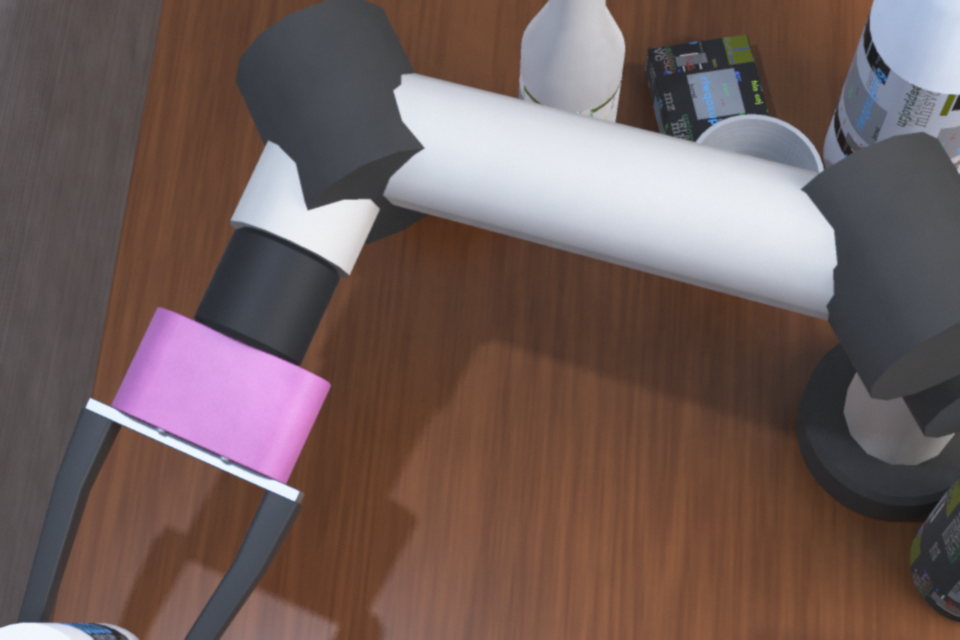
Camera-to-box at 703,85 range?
47.5 inches.
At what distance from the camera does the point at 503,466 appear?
44.5 inches.
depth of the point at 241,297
35.7 inches.
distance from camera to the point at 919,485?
42.9 inches.
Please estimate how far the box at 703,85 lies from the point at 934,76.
7.7 inches.
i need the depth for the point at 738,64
47.8 inches.
